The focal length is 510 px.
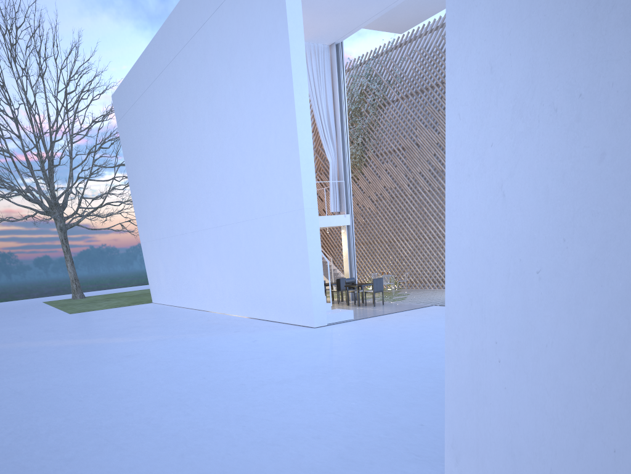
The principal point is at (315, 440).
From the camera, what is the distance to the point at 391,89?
905 centimetres

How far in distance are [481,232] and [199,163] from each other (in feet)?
25.6

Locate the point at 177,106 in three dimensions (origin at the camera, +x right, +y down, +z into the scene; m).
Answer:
(-2.24, -5.42, 8.22)

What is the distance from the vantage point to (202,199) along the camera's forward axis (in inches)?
329

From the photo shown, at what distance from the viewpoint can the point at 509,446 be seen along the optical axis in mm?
1769

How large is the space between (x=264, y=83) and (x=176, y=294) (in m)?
5.52

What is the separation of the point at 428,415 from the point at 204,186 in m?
6.92

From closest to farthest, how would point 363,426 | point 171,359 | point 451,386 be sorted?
point 451,386 → point 363,426 → point 171,359

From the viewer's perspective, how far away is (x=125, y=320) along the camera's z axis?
9.34 meters

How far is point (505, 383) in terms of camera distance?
1713 millimetres

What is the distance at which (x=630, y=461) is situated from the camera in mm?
1421

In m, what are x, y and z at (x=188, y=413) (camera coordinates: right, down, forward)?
(-0.86, -0.19, 3.44)

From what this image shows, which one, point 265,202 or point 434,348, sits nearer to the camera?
point 434,348

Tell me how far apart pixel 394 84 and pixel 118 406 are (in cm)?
847

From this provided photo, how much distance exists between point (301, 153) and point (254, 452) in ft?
14.8

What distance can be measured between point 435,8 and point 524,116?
7.95 m

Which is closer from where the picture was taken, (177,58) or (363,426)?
(363,426)

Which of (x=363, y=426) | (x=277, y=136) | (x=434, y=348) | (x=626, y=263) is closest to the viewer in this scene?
(x=626, y=263)

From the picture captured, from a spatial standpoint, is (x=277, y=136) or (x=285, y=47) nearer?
(x=285, y=47)

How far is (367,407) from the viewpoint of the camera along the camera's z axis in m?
3.23

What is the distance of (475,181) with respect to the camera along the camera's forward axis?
5.27 feet

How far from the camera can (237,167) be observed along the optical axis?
23.1 ft

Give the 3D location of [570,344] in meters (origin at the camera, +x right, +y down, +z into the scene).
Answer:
(0.75, -0.28, 1.48)
